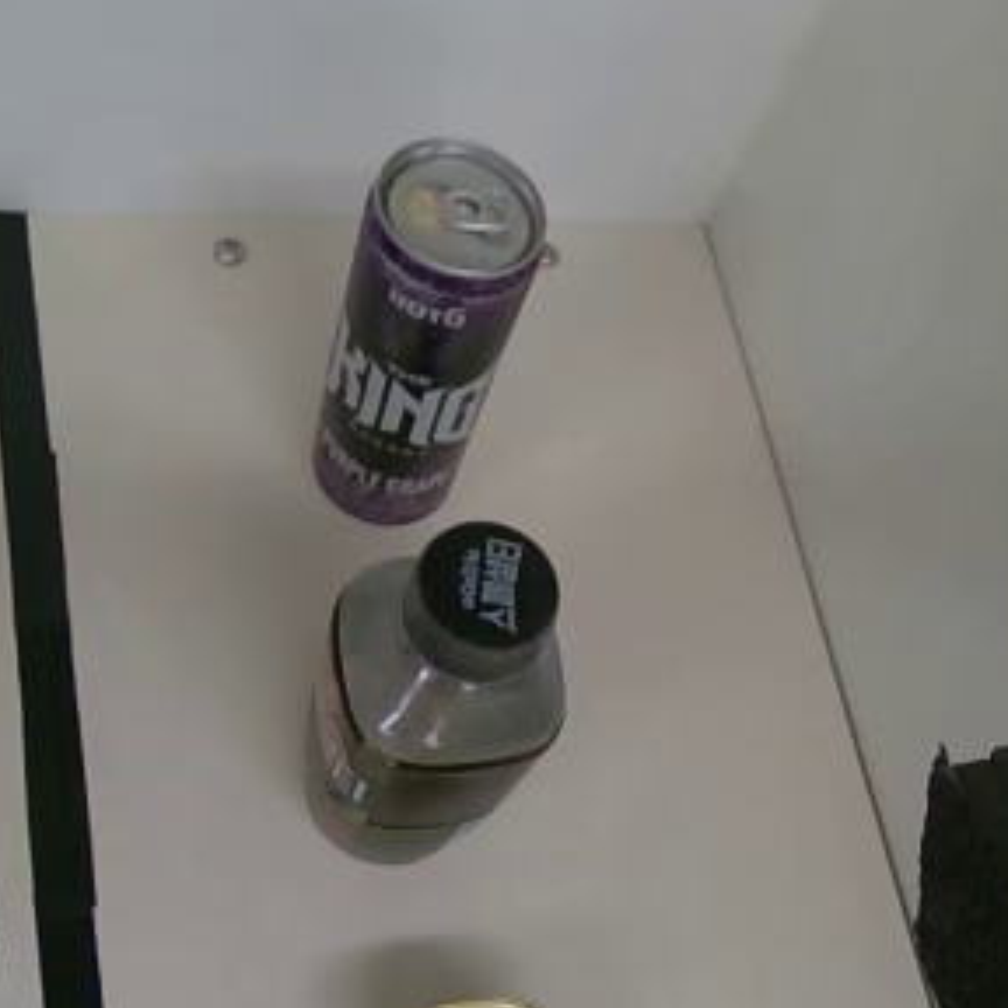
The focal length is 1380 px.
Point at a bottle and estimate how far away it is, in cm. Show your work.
Location: (435, 708)
Edges: (316, 693), (561, 693)
Size in pixels = 561 − 316 = 245 px
Physical size ≈ 7.3 cm
Depth = focal length × physical size ÷ size in pixels = 1380 × 7.3 ÷ 245 = 41.1 cm
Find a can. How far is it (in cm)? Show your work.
Location: (453, 218)
Edges: (342, 312), (501, 352)
Size in pixels = √((501 − 342)² + (352 − 312)²) = 164 px
Physical size ≈ 5.4 cm
Depth = focal length × physical size ÷ size in pixels = 1380 × 5.4 ÷ 164 = 45.4 cm
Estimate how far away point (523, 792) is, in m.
0.52
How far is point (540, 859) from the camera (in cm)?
51.3
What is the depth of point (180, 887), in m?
0.47
